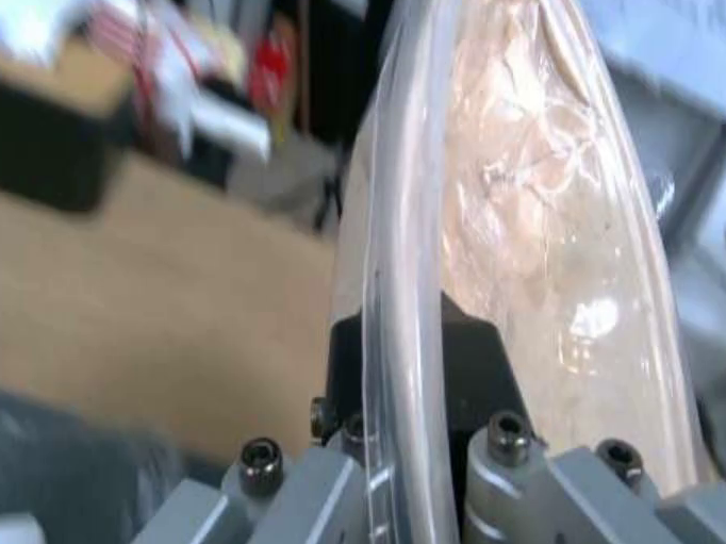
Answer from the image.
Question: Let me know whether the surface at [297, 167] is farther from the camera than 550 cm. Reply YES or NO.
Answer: NO

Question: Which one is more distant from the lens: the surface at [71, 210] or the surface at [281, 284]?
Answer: the surface at [281, 284]

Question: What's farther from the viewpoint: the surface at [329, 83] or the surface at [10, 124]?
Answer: the surface at [329, 83]

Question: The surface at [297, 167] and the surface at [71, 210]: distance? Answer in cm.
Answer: 190.9 cm

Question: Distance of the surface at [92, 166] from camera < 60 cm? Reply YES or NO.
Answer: YES

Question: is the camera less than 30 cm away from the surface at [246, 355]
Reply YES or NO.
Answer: NO

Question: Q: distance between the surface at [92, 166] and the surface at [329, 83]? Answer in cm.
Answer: 212.9 cm

